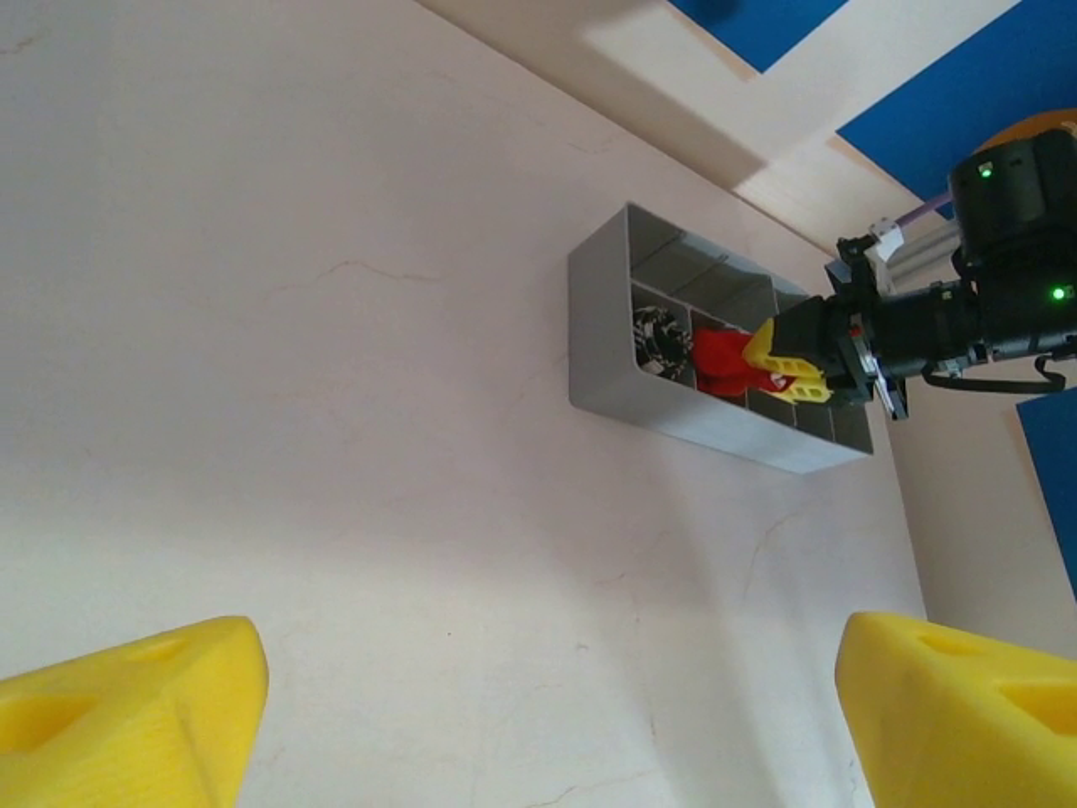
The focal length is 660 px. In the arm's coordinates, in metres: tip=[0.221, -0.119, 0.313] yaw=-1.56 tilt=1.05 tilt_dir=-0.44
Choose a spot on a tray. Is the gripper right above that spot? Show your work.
Tray: pixel (673, 404)
Spot straight below the gripper: (175, 699)
Gap right in the picture ≈ 0.300 m
Gap up in the picture ≈ 0.213 m
Picture right, in the arm's axes = (cos(yaw), sin(yaw)) = (cos(-1.56), sin(-1.56)) = (0.011, -1.000)
Picture up, in the arm's axes = (-sin(yaw), cos(yaw)) = (1.000, 0.011)
Move = gap right × picture right + gap up × picture up = 0.300 × (0.011, -1.000) + 0.213 × (1.000, 0.011) = (0.216, -0.298) m
Target = tip + move = (0.221, -0.119) + (0.216, -0.298) = (0.437, -0.417) m
Distance to move = √(0.216² + (-0.298)²) = 0.368 m
Lined up (within 0.02 m)? 0.368 ≥ 0.02, so no
